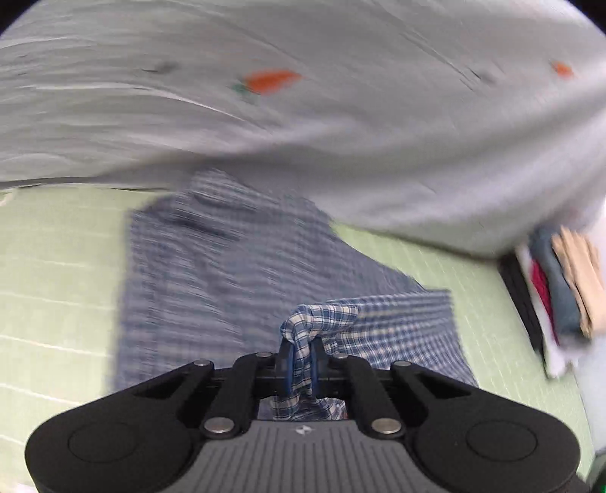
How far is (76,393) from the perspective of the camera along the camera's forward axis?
0.140 m

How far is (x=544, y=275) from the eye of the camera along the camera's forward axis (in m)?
0.451

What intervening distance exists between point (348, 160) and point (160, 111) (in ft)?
0.839

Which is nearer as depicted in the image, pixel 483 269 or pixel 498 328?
pixel 498 328

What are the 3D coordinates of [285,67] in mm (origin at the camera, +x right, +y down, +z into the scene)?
(-21, -232, 259)

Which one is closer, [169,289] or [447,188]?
[169,289]

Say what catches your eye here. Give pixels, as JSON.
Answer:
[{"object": "green gridded mat", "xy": [57, 273]}]

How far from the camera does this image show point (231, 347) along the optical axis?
0.195 meters

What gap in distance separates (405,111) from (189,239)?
1.025 ft

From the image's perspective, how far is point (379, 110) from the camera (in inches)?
12.42

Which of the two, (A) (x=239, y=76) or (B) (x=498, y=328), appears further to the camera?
(B) (x=498, y=328)

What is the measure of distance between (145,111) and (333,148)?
0.809 ft

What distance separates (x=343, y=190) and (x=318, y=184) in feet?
0.131

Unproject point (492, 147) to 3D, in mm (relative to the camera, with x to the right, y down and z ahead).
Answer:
(315, -211, 364)

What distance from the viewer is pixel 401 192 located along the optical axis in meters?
0.419

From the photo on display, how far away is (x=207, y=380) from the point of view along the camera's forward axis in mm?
85

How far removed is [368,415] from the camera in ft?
0.207

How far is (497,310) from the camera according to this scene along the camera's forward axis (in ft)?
1.418
